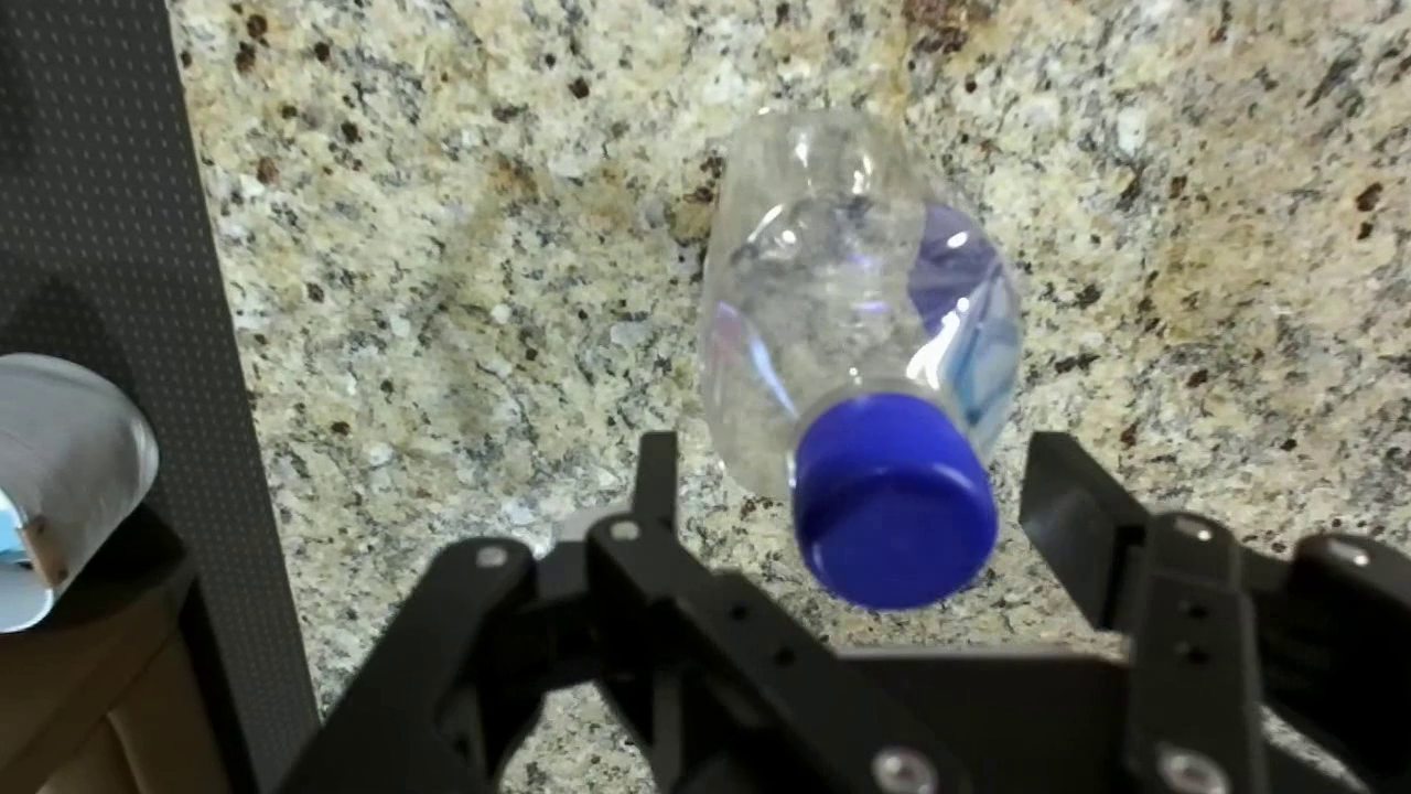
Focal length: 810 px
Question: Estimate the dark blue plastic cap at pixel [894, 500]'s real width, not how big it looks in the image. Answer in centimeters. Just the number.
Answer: 2.9

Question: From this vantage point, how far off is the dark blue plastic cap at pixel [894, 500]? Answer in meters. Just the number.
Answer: 0.114

